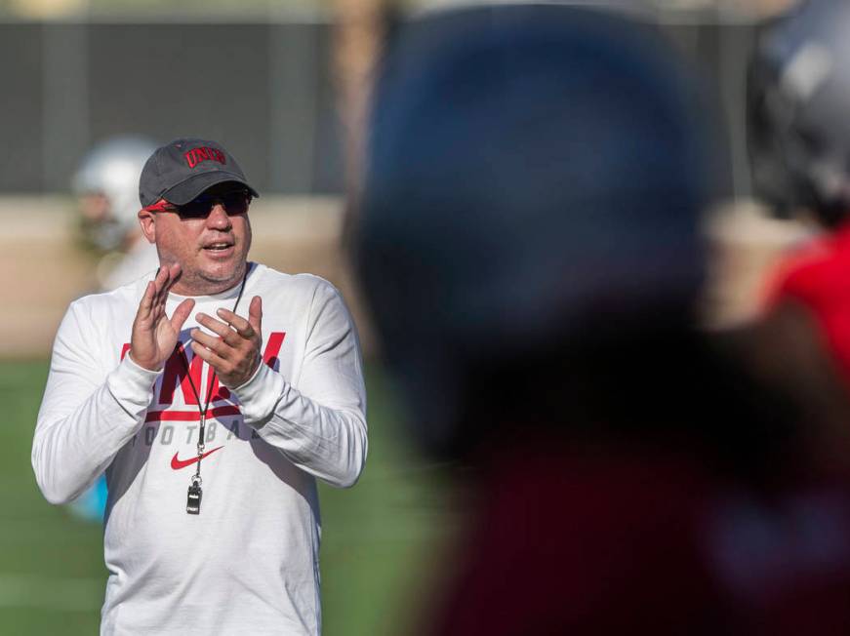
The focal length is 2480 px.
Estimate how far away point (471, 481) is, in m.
2.304
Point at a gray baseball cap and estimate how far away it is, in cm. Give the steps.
Pixel: (187, 171)
Opposite edges: (139, 180), (238, 164)
Size in the image = sqrt((238 - 139)^2 + (180 - 164)^2) = 100 px
True size: about 15.6 cm
Depth = focal length * true size / size in the image = 2480 * 15.6 / 100 = 386.9 cm
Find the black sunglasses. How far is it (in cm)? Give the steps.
Pixel: (207, 204)
Opposite edges: (148, 208), (250, 200)
Size in the image = sqrt((250 - 148)^2 + (208 - 200)^2) = 102 px
True size: about 15.8 cm
Depth = focal length * true size / size in the image = 2480 * 15.8 / 102 = 384.2 cm
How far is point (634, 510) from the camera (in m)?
2.282
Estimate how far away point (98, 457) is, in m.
3.693
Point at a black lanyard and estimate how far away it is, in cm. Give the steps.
Pixel: (202, 410)
Opposite edges: (188, 511), (249, 265)
Size in the image = sqrt((249 - 188)^2 + (511 - 265)^2) = 253 px
True size: about 38.5 cm
Depth = focal length * true size / size in the image = 2480 * 38.5 / 253 = 377.4 cm
